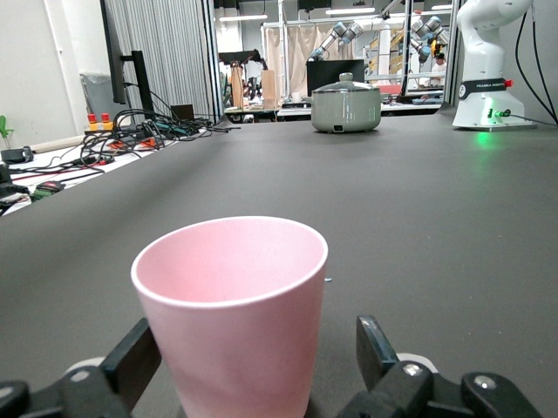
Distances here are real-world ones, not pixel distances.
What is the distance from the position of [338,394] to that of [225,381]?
0.08m

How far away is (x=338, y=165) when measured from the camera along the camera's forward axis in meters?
0.67

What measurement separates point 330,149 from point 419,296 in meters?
0.66

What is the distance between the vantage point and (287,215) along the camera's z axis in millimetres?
410

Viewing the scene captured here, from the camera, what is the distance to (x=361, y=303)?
9.18 inches

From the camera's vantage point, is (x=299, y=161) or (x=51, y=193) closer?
(x=51, y=193)

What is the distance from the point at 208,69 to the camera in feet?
5.64

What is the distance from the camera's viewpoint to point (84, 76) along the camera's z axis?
2.33 meters

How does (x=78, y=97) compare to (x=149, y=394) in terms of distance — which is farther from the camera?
(x=78, y=97)

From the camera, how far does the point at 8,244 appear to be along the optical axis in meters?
0.37

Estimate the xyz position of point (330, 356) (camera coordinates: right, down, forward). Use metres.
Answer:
(0.027, 0.080, 0.188)

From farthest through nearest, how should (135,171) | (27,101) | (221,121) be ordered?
(27,101)
(221,121)
(135,171)

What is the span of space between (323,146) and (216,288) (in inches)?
30.91

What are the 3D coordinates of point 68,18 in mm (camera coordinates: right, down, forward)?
(-1410, -1282, 2214)

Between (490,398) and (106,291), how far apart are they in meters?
0.26

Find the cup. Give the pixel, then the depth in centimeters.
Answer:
(231, 313), 9.8 centimeters

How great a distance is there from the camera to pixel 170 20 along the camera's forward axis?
2.65m

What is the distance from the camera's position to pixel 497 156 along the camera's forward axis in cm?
67.2
